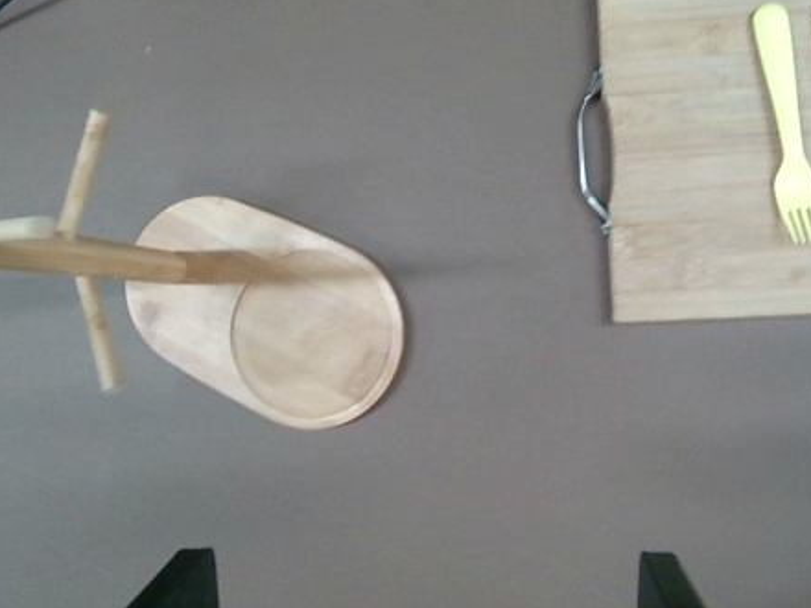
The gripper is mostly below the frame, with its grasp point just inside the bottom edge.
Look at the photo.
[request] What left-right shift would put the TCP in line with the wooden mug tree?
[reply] 13.8 centimetres left
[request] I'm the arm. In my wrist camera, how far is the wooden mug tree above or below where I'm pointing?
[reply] 4.0 centimetres up
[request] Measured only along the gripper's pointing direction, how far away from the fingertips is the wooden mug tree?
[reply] 35.7 centimetres
